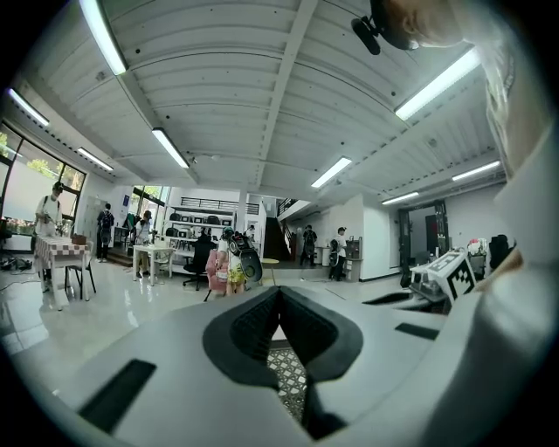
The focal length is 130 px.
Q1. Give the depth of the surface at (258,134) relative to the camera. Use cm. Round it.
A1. ~202 cm

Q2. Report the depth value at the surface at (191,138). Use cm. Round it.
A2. ~196 cm

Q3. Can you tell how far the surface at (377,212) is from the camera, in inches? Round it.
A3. ~158 in

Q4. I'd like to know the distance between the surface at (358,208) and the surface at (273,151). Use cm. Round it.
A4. ~335 cm

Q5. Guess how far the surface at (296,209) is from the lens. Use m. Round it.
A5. ~4.73 m

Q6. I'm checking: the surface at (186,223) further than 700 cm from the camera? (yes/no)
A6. no

